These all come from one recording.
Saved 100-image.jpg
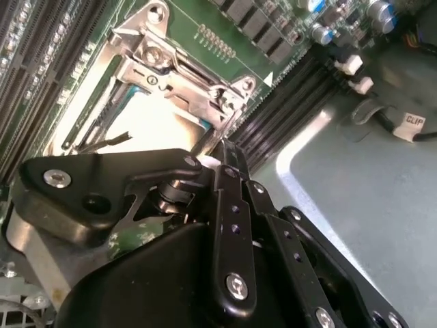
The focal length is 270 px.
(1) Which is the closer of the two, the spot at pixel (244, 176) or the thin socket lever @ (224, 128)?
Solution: spot at pixel (244, 176)
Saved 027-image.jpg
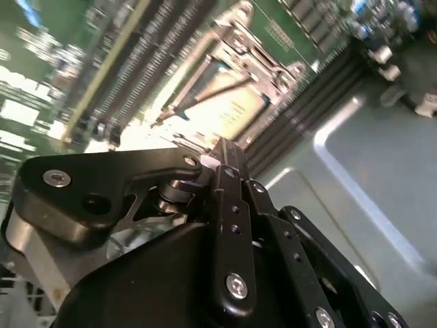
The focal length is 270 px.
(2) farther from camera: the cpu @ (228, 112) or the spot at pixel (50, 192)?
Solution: cpu @ (228, 112)
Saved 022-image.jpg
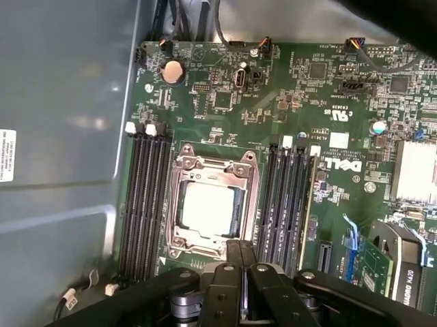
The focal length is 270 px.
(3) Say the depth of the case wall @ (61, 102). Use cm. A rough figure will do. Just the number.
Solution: 18
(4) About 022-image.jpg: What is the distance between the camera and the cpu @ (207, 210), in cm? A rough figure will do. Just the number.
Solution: 22
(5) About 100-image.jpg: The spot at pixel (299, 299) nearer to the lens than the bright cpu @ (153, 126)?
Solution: Yes
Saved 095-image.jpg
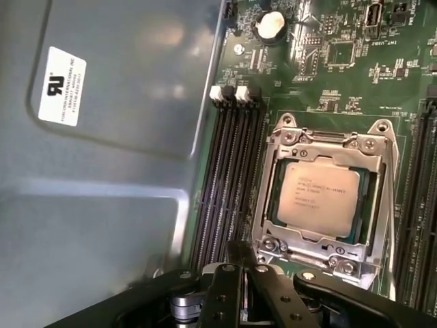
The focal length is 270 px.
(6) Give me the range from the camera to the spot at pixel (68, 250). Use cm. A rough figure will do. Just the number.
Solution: 13
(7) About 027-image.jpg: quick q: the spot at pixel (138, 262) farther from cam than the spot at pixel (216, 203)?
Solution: No
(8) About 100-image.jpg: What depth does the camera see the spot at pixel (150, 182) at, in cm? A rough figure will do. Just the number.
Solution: 9
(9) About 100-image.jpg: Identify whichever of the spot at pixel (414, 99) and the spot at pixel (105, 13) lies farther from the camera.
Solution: spot at pixel (414, 99)
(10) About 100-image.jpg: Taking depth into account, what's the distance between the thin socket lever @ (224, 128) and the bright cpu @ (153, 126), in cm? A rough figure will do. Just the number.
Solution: 4
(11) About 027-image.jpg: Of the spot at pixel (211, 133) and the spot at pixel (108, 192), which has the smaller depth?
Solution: spot at pixel (108, 192)
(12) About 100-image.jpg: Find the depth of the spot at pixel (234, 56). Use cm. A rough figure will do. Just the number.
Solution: 12
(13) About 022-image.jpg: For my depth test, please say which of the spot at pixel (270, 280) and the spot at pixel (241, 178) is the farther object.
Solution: spot at pixel (241, 178)
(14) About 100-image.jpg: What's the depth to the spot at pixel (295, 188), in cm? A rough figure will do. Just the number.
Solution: 18
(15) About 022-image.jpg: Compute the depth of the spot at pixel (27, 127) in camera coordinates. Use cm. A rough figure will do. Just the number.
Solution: 16
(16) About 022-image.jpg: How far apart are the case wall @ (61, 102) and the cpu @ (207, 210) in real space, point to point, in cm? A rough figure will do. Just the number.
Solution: 13
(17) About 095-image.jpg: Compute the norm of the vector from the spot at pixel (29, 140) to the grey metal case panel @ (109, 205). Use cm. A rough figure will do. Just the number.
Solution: 5
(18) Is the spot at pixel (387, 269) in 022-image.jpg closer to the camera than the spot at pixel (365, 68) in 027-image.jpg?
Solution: Yes
